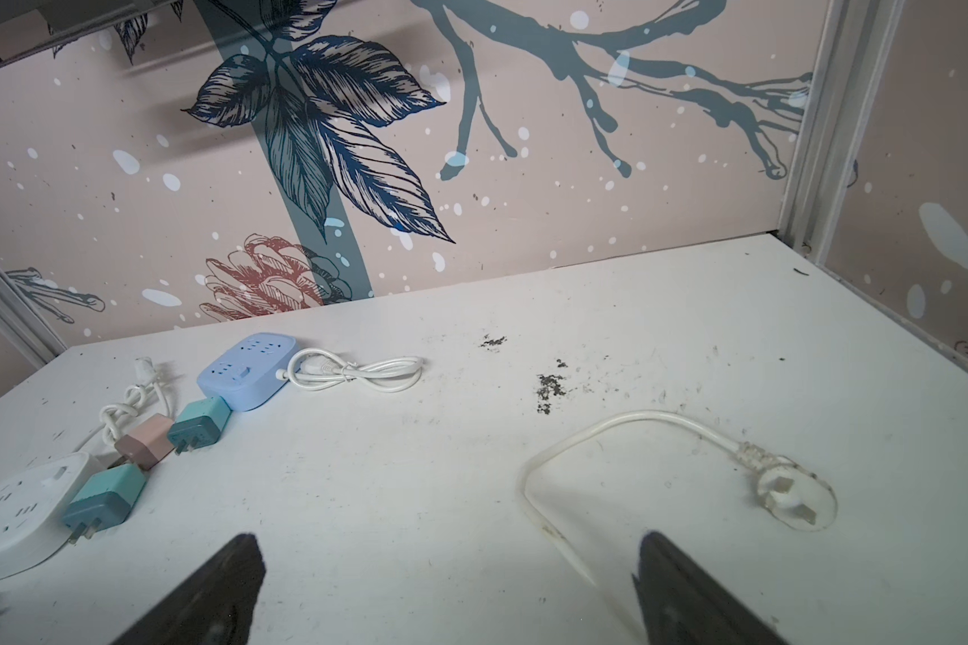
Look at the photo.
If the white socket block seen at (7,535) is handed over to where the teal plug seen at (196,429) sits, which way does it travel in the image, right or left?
right
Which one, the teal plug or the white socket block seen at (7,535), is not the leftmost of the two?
the teal plug
